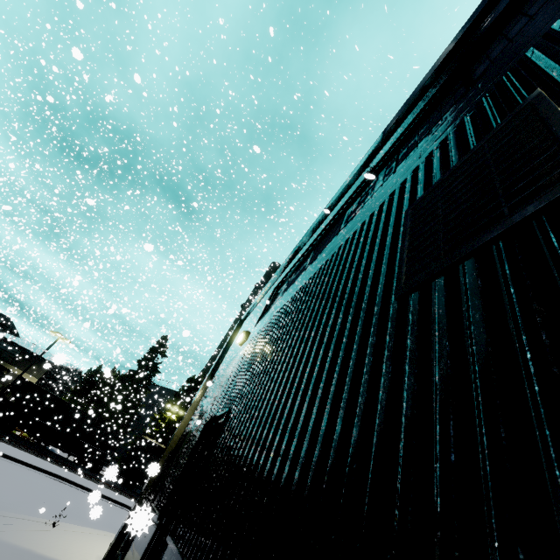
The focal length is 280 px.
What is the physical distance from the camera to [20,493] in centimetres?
1171

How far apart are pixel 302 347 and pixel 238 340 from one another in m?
4.82

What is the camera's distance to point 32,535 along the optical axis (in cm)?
723

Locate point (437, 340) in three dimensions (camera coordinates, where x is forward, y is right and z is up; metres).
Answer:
(1.23, 0.69, -0.27)

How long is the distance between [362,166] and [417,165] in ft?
9.56

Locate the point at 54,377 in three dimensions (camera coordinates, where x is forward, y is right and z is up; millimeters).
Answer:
(38469, -30955, -13404)

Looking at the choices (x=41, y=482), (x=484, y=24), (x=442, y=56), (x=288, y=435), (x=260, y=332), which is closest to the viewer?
(x=288, y=435)

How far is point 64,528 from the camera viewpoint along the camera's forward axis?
29.3 feet

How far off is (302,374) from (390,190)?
223 centimetres

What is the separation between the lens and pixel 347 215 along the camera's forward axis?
5.31 m

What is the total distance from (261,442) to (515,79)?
336cm

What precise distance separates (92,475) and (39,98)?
3114cm

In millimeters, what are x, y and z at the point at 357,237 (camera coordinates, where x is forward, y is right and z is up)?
(3301, 913, 500)

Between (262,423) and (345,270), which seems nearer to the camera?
(262,423)

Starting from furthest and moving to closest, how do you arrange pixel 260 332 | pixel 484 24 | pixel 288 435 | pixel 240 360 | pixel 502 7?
pixel 240 360
pixel 260 332
pixel 484 24
pixel 502 7
pixel 288 435

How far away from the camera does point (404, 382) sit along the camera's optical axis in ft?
4.15

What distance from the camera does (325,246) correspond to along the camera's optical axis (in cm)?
564

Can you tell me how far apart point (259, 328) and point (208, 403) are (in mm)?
2428

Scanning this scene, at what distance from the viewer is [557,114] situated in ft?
4.25

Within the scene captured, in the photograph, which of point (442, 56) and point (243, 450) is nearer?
point (243, 450)

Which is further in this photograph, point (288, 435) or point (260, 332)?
point (260, 332)

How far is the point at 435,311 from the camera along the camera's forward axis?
4.43 ft

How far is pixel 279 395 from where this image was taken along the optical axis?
2.65 metres
